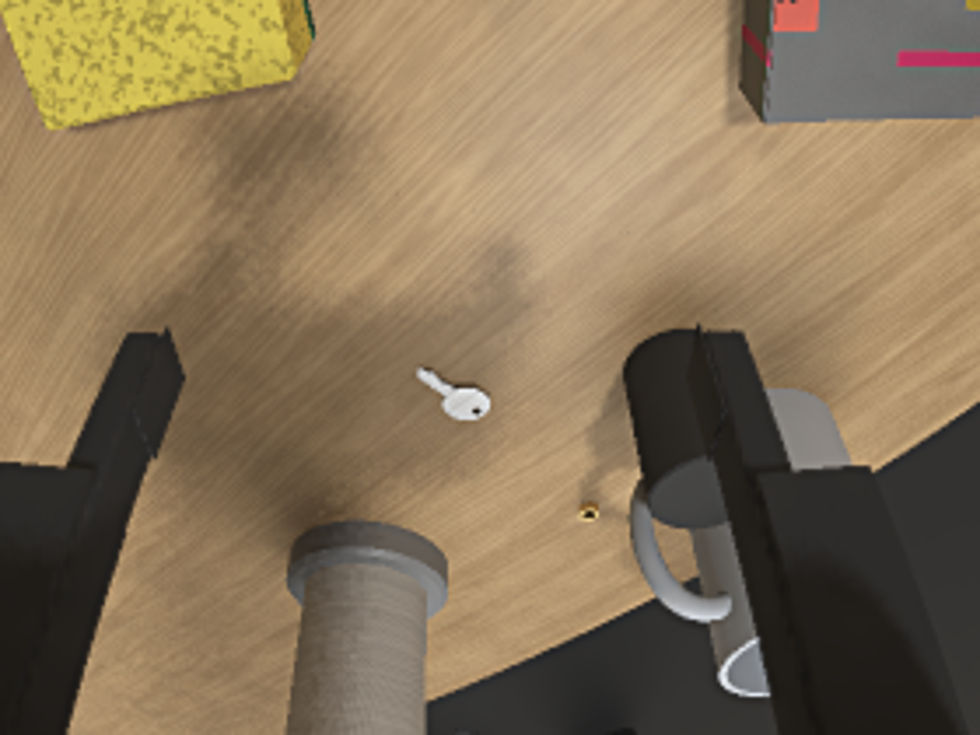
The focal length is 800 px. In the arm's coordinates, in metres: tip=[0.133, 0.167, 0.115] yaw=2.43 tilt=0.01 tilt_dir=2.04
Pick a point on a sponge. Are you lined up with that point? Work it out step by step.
Sponge: at (159, 5)
Where the gripper would land: (451, 49)
Offset right in the image ~ -0.080 m
Offset up in the image ~ 0.031 m
Image right, in the arm's axes = (cos(yaw), sin(yaw)) = (cos(2.43), sin(2.43)) = (-0.757, 0.653)
Image up, in the arm's axes = (-sin(yaw), cos(yaw)) = (-0.653, -0.757)
Move = offset right * image right + offset up * image up = -0.080 * (-0.757, 0.653) + 0.031 * (-0.653, -0.757) = (0.040, -0.076) m
New position = tip + move = (0.133, 0.167) + (0.040, -0.076) = (0.173, 0.091) m
Distance to move = sqrt(0.040**2 + (-0.076)**2) = 0.086 m
Lined up (within 0.02 m)? 0.086 >= 0.02, so no
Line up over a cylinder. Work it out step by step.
Cylinder: at (670, 435)
Where the gripper would land: (451, 49)
Offset right in the image ~ 0.077 m
Offset up in the image ~ -0.124 m
Image right, in the arm's axes = (cos(yaw), sin(yaw)) = (cos(2.43), sin(2.43)) = (-0.757, 0.653)
Image up, in the arm's axes = (-sin(yaw), cos(yaw)) = (-0.653, -0.757)
Move = offset right * image right + offset up * image up = 0.077 * (-0.757, 0.653) + (-0.124) * (-0.653, -0.757) = (0.023, 0.144) m
New position = tip + move = (0.133, 0.167) + (0.023, 0.144) = (0.156, 0.311) m
Distance to move = sqrt(0.023**2 + 0.144**2) = 0.146 m
Already lined up (within 0.02 m)? 0.146 >= 0.02, so no
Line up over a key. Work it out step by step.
Key: at (456, 397)
Where the gripper would land: (451, 49)
Offset right in the image ~ -0.002 m
Offset up in the image ~ -0.154 m
Image right, in the arm's axes = (cos(yaw), sin(yaw)) = (cos(2.43), sin(2.43)) = (-0.757, 0.653)
Image up, in the arm's axes = (-sin(yaw), cos(yaw)) = (-0.653, -0.757)
Move = offset right * image right + offset up * image up = -0.002 * (-0.757, 0.653) + (-0.154) * (-0.653, -0.757) = (0.102, 0.115) m
New position = tip + move = (0.133, 0.167) + (0.102, 0.115) = (0.235, 0.282) m
Distance to move = sqrt(0.102**2 + 0.115**2) = 0.154 m
Already lined up (within 0.02 m)? 0.154 >= 0.02, so no
